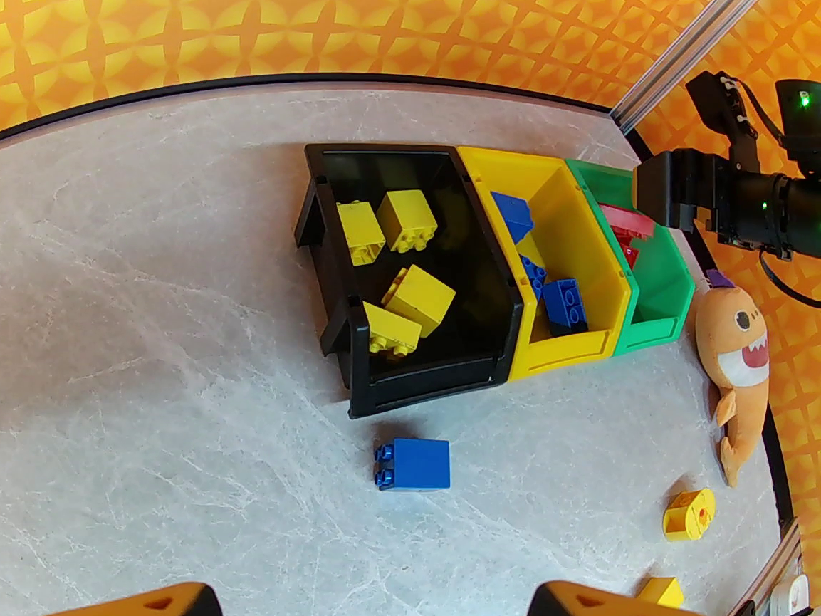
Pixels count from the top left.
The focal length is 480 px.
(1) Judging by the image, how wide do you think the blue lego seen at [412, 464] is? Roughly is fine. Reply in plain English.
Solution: 33 millimeters or so.
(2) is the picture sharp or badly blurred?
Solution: fairly sharp, slightly grainy
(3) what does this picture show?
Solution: it shows toy bricks sorted into colored bins on a grey marbled table, with some loose bricks, a plush toy and a black mechanical arm nearby.
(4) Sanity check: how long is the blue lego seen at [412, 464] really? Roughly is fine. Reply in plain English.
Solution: Maybe 50 millimeters.
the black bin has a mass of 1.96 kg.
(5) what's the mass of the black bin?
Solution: the black bin has a mass of 1.96 kg.
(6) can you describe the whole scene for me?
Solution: three open bins in black, yellow and green sit side by side on a grey marbled surface, holding toy bricks, with a few more bricks lying loose nearby. an orange plush toy with a toothy mouth lies to the right, below a black robotic-looking arm. an orange patterned wall curves around the back.
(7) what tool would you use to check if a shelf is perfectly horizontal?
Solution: a spirit level
